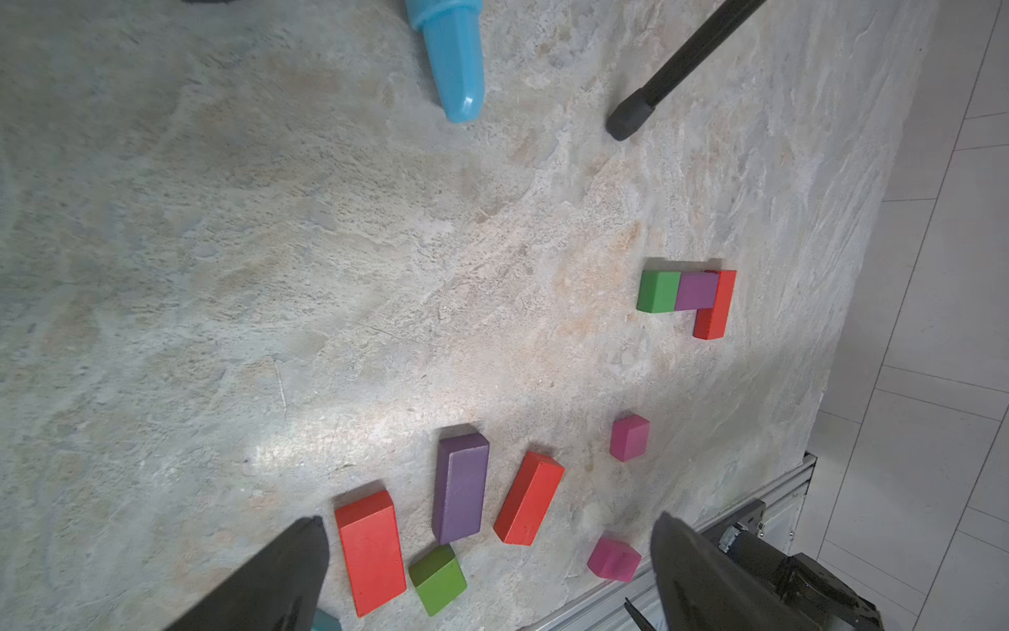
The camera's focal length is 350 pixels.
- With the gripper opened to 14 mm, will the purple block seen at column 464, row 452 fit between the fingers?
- no
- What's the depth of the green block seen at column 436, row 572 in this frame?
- 216 mm from the camera.
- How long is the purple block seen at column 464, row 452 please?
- It's 62 mm long.
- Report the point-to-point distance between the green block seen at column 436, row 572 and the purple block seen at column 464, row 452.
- That's roughly 75 mm.
